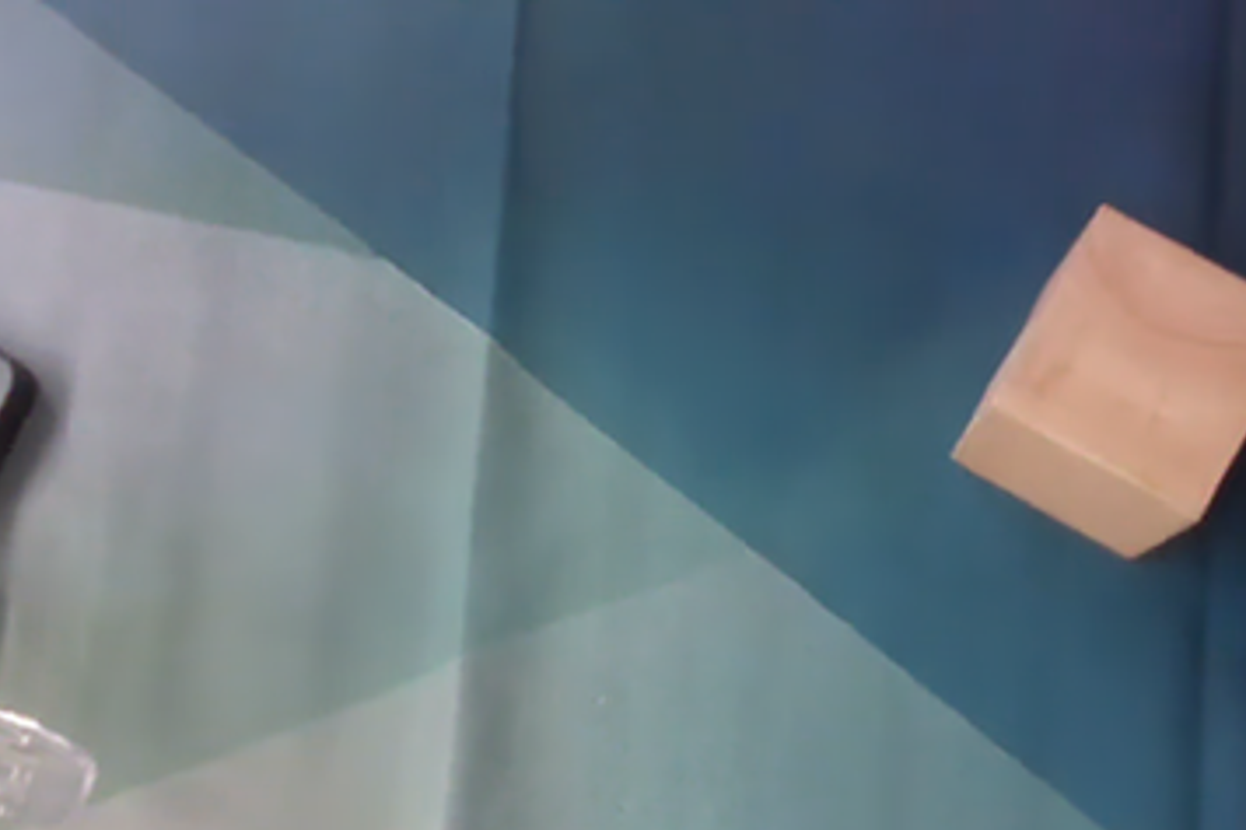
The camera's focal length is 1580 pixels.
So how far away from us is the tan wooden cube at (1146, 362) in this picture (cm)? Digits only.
39.0
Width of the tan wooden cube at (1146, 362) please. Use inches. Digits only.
2.3
